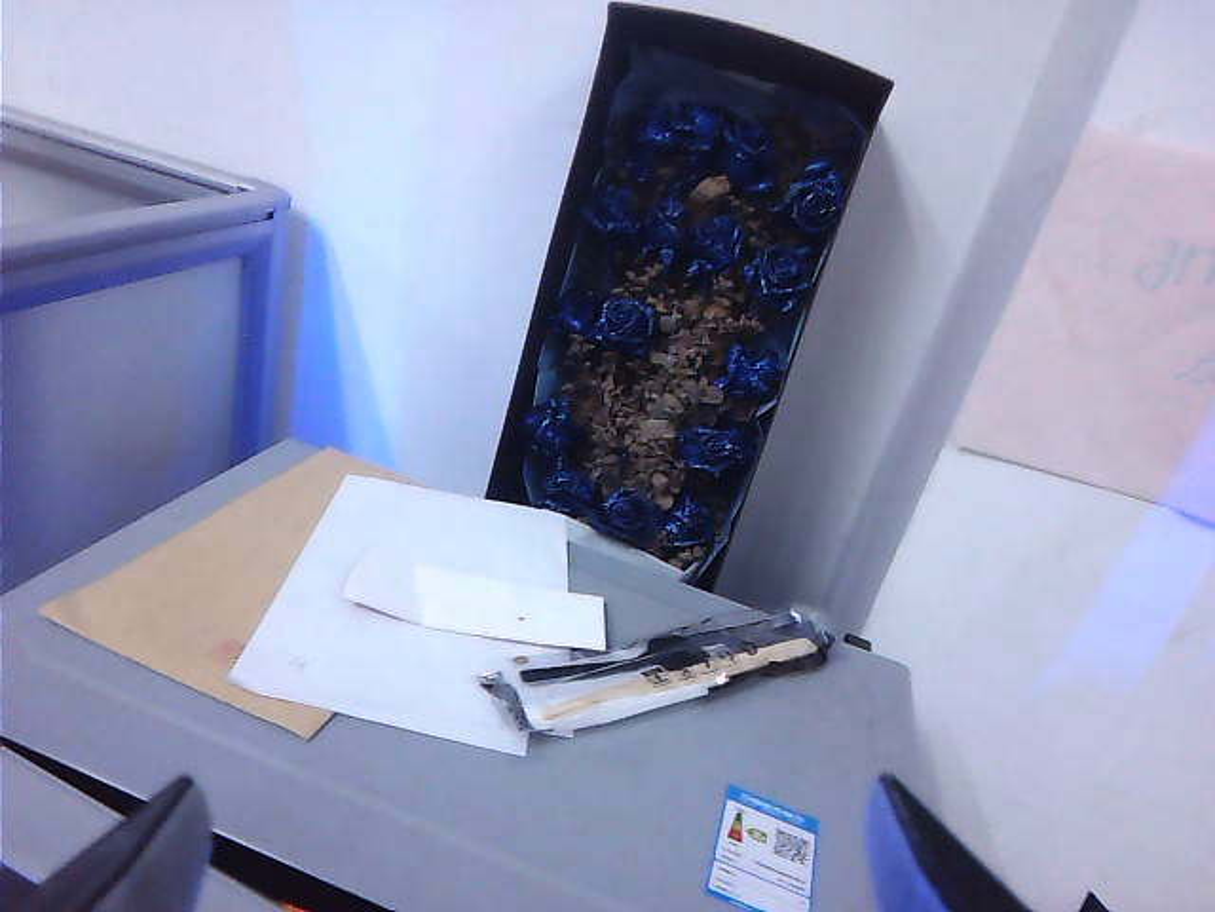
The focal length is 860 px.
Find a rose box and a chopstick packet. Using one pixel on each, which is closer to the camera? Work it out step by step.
Rose box: pixel (693, 285), depth: about 70.3 cm
Chopstick packet: pixel (667, 665), depth: about 46.7 cm
Depths: 46.7 < 70.3
Answer: chopstick packet
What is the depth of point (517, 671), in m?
0.439
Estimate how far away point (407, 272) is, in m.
0.843
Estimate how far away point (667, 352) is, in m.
0.711
